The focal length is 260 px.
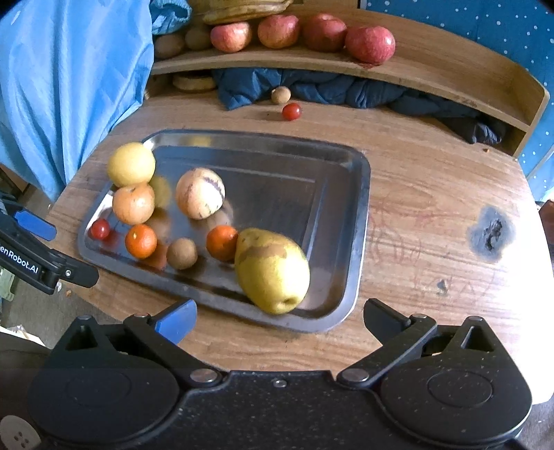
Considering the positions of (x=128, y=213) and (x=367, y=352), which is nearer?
(x=367, y=352)

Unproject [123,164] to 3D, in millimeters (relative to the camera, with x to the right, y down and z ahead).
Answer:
(-176, -82, 243)

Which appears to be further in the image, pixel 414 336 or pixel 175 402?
pixel 414 336

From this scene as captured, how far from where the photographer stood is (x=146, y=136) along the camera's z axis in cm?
34.0

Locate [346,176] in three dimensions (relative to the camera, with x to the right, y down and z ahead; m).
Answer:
(0.071, -0.067, 0.266)

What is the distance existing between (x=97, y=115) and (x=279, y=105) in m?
0.309

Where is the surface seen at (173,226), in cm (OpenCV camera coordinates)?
(-11.0, -1.2, 25.0)

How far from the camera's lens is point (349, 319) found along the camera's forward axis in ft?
0.634

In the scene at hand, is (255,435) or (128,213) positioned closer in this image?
(255,435)

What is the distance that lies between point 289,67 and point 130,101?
0.994ft

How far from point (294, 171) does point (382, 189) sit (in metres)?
0.097

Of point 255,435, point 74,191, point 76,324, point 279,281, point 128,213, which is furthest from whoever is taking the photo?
point 74,191

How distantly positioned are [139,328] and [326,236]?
18.4 centimetres

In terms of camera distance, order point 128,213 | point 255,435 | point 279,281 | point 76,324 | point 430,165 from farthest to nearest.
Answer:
point 430,165
point 128,213
point 279,281
point 76,324
point 255,435

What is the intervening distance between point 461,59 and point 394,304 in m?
0.410

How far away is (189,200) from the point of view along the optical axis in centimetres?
22.3

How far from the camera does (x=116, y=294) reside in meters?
0.215

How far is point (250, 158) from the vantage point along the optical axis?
0.290 metres

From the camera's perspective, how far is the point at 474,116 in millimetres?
273

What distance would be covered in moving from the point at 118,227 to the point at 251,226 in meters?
0.158

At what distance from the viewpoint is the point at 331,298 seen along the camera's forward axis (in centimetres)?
20.1

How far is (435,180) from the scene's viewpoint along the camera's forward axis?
0.258m

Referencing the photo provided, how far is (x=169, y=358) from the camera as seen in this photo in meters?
0.061
